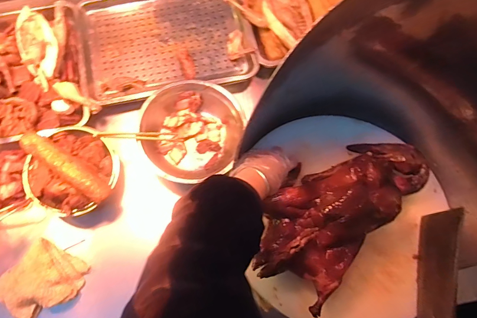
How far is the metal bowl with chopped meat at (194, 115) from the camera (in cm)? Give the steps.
Edge pixels: (139, 126), (245, 126)
Actual span ≈ 22.7 cm
Apparent span = 245 - 139 = 106 px
Focal length ≈ 330 px
Depth = focal length × actual span / apparent span = 330 × 22.7 / 106 = 70.7 cm
